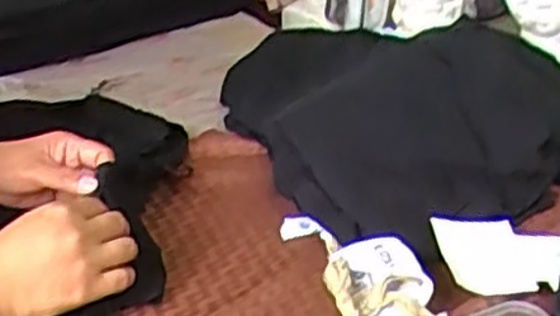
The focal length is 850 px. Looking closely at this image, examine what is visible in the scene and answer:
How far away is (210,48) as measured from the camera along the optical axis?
1.071 meters

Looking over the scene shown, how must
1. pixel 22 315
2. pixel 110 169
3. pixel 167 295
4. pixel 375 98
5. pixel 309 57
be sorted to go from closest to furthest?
1. pixel 22 315
2. pixel 167 295
3. pixel 110 169
4. pixel 375 98
5. pixel 309 57

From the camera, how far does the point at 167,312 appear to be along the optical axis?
0.623 metres

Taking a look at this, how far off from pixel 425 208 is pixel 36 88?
547 millimetres

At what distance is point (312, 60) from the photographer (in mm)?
913

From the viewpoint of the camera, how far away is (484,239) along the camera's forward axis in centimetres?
64.5

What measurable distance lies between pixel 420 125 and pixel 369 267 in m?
0.164

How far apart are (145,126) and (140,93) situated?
10.9 centimetres

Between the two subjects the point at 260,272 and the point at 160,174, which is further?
the point at 160,174

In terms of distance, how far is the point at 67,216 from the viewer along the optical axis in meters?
0.577

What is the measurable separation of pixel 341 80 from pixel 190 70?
246 mm

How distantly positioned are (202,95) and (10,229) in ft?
1.367

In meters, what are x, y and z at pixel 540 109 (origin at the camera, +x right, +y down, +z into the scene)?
(0.226, -0.042, 0.745)

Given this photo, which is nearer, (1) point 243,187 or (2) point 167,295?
(2) point 167,295

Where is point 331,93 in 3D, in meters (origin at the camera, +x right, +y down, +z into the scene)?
(0.049, -0.062, 0.814)

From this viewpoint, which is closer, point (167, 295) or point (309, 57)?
point (167, 295)

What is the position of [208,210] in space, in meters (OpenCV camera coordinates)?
(-0.064, 0.046, 0.749)

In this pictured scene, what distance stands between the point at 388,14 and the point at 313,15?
14.0 cm

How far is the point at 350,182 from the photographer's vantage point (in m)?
0.681

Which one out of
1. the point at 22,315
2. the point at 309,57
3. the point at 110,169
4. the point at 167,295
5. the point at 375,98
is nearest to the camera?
the point at 22,315

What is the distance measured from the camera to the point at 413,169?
2.293ft

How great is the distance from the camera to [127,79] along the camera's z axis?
100.3 centimetres

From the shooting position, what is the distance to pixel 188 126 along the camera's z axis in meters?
0.880
